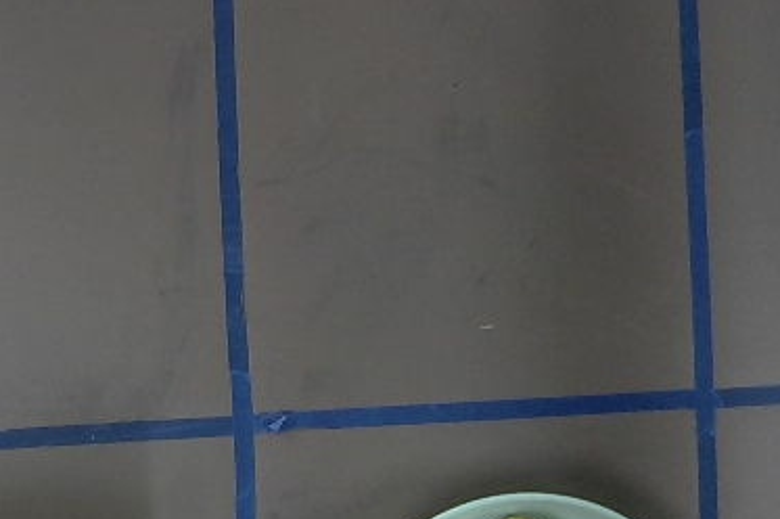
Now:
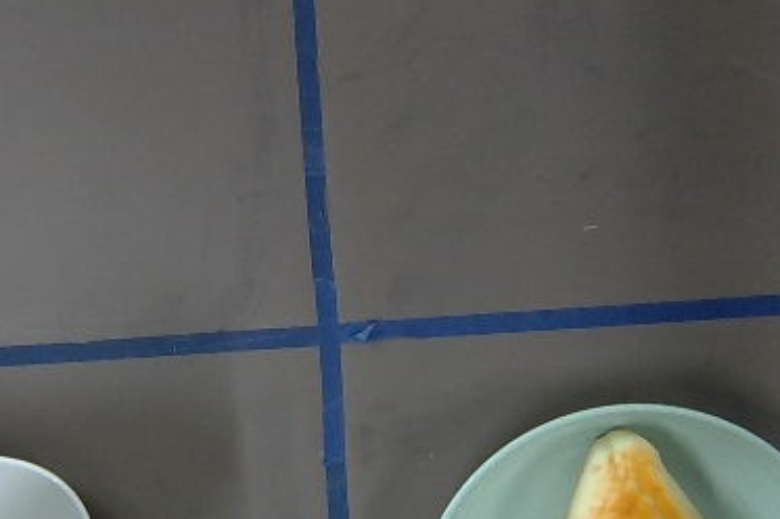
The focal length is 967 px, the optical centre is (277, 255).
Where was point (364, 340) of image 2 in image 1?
[277, 430]
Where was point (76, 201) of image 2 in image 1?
[0, 292]
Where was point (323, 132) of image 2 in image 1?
[241, 232]
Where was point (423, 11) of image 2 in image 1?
[337, 124]
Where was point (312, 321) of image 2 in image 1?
[227, 411]
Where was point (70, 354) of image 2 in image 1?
out of view
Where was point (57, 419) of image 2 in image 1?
out of view
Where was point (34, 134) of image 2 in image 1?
out of view
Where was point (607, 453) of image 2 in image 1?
out of view
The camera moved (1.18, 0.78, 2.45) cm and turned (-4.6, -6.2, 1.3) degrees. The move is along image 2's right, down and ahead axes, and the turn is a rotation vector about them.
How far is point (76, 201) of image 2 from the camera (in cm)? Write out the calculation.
Match in image 1: (0, 292)
Lens distortion: small
Corrected for the turn = (0, 292) rotated by (4.6, 6.2, -1.3) degrees = (110, 219)
Parallax in x = 110 − 76 = 34 px
Pixels from centre = 110 − 277 = -167 px
Depth = (focal length × move right − pixels from centre × move ahead) ÷ parallax = (967 × 1.18 − (-167) × 2.45) ÷ 34 = (1141.06 − (-409.15)) ÷ 34 = 1550.21 ÷ 34 = 45.6 cm
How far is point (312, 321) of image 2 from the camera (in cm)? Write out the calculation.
Match in image 1: (227, 411)
Lens distortion: small
Corrected for the turn = (227, 411) rotated by (4.6, 6.2, -1.3) degrees = (334, 332)
Parallax in x = 334 − 312 = 22 px
Pixels from centre = 334 − 277 = 57 px
Depth = (focal length × move right − pixels from centre × move ahead) ÷ parallax = (967 × 1.18 − 57 × 2.45) ÷ 22 = (1141.06 − 139.65) ÷ 22 = 1001.41 ÷ 22 = 45.5 cm
